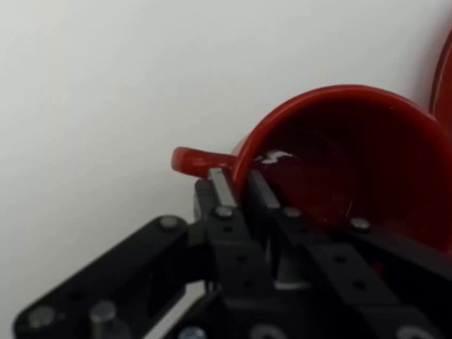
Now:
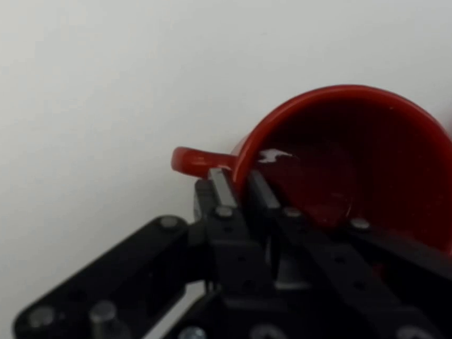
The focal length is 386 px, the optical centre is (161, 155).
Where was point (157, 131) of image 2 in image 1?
[176, 77]
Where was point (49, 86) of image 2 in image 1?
[70, 48]
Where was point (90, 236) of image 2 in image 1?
[128, 180]
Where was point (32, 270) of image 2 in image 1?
[81, 218]
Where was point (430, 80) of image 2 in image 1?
[412, 0]
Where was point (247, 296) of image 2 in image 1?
on the gripper
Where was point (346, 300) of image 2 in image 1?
on the gripper
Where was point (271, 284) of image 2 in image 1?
on the gripper
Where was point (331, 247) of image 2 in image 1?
on the gripper
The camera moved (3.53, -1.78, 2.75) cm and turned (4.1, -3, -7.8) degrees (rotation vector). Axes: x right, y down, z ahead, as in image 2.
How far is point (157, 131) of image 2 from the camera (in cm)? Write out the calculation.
Same point in image 1: (176, 77)
Lens distortion: small
With the camera's turn undone = (176, 77) rotated by (-4.1, 3, 7.8) degrees = (204, 109)
Disparity in x = 204 − 157 = 47 px
Pixels from centre = 204 − 161 = 43 px
Depth = (focal length × move right − pixels from centre × move ahead) ÷ disparity = (386 × 3.53 − 43 × 2.75) ÷ 47 = (1362.58 − 118.25) ÷ 47 = 1244.33 ÷ 47 = 26.5 cm
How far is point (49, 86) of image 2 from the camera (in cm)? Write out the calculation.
Same point in image 1: (70, 48)
Lens distortion: small
With the camera's turn undone = (70, 48) rotated by (-4.1, 3, 7.8) degrees = (105, 68)
Disparity in x = 105 − 49 = 56 px
Pixels from centre = 105 − 161 = -56 px
Depth = (focal length × move right − pixels from centre × move ahead) ÷ disparity = (386 × 3.53 − (-56) × 2.75) ÷ 56 = (1362.58 − (-154)) ÷ 56 = 1516.58 ÷ 56 = 27.1 cm
